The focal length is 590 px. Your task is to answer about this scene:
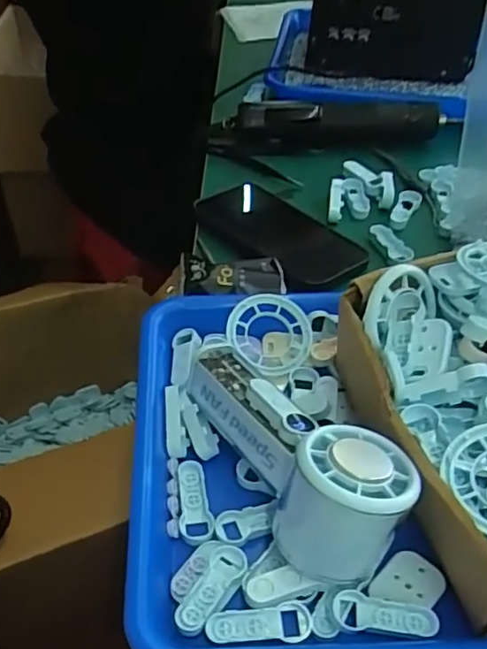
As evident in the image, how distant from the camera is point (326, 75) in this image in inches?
28.04

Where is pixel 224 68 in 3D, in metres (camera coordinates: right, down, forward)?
(-0.030, -0.340, 0.870)

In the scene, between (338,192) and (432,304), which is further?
(338,192)

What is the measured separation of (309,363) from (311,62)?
0.476 metres

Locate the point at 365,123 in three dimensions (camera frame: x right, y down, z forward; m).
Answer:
(0.112, -0.184, 0.603)

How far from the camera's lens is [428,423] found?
12.03 inches

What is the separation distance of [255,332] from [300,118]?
0.892ft

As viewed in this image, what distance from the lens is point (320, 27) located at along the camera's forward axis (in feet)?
2.374

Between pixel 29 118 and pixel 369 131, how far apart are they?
705 millimetres

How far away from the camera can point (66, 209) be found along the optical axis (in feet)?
4.203

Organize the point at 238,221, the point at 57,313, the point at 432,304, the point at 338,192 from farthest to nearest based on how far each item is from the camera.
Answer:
1. the point at 238,221
2. the point at 57,313
3. the point at 338,192
4. the point at 432,304

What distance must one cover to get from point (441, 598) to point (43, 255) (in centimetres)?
126.9

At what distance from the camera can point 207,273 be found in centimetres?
43.7

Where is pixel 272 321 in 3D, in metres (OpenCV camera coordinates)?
(0.019, 0.000, 0.415)

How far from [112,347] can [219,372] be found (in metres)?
0.530

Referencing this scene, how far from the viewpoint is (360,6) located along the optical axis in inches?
26.60

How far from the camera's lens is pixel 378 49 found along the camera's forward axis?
693 millimetres

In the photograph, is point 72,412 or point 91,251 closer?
point 72,412

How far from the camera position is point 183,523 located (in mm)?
314

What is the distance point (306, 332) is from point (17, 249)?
1162mm

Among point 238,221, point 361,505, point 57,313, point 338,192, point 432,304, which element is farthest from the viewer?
point 238,221

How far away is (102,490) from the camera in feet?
1.747

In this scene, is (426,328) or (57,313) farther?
(57,313)
